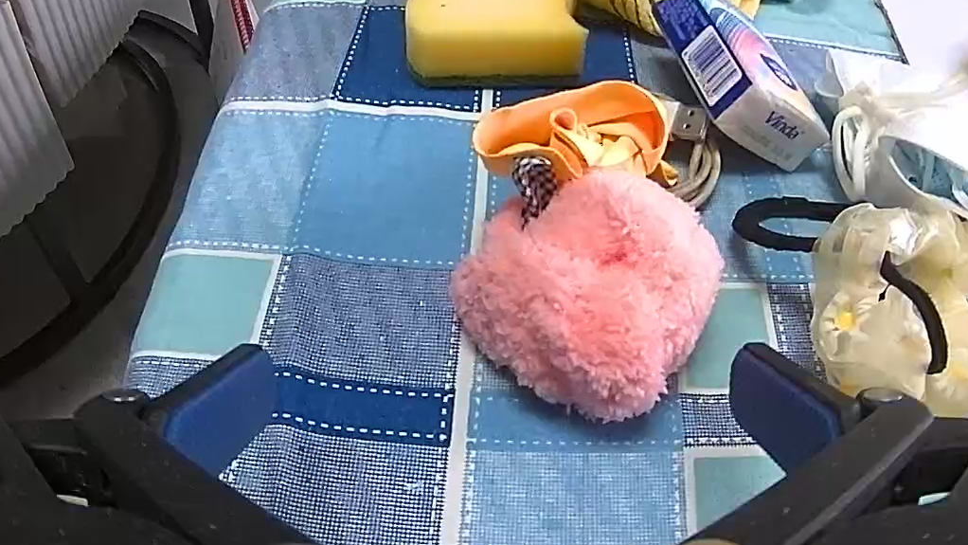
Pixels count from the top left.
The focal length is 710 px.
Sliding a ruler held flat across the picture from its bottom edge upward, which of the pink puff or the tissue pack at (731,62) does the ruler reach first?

the pink puff

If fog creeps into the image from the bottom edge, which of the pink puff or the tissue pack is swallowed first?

the pink puff

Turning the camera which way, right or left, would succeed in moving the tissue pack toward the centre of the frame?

right

